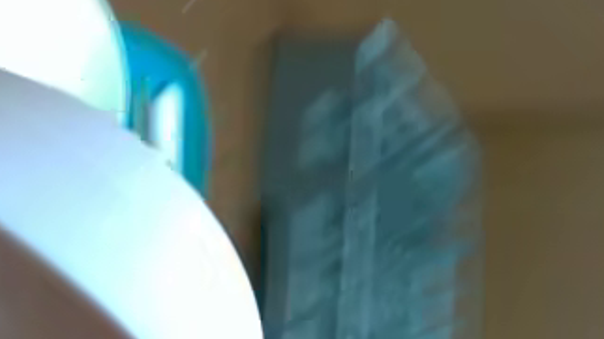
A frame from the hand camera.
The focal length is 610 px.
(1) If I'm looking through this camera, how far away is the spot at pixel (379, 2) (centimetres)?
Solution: 79.3 cm
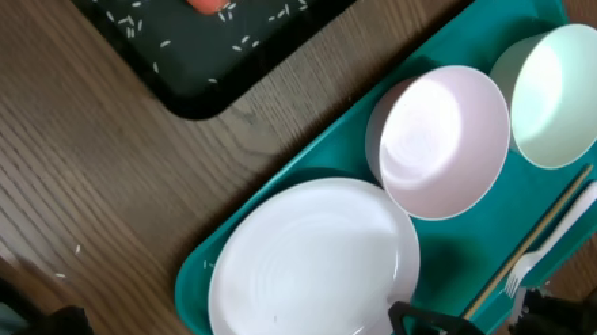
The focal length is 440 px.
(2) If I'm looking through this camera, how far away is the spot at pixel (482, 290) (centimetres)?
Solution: 45.6 cm
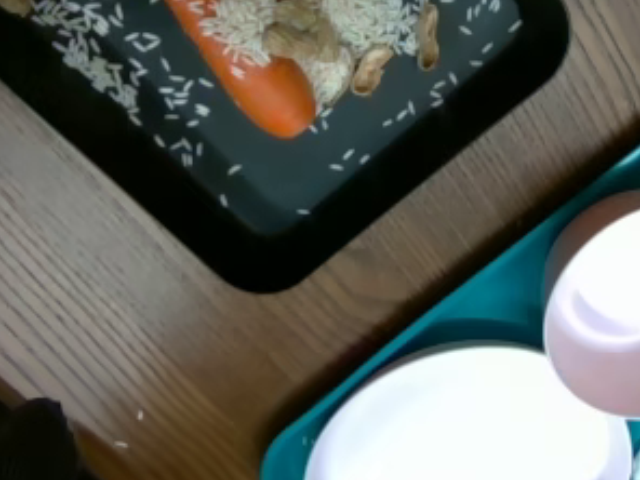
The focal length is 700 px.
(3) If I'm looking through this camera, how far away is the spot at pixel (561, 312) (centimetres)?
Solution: 35.4 cm
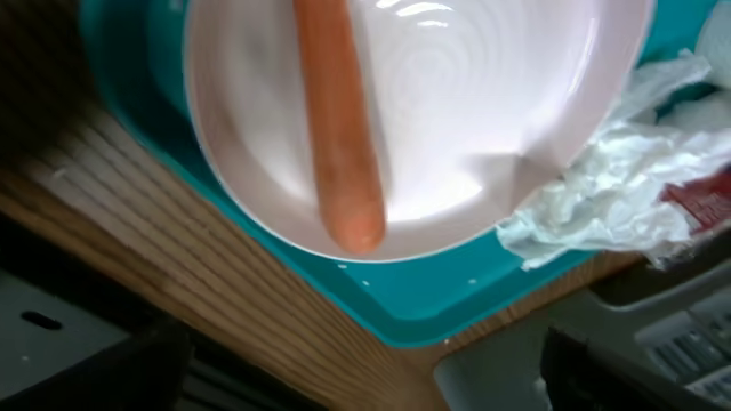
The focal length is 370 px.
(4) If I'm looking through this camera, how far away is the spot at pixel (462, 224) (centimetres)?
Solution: 21.0 cm
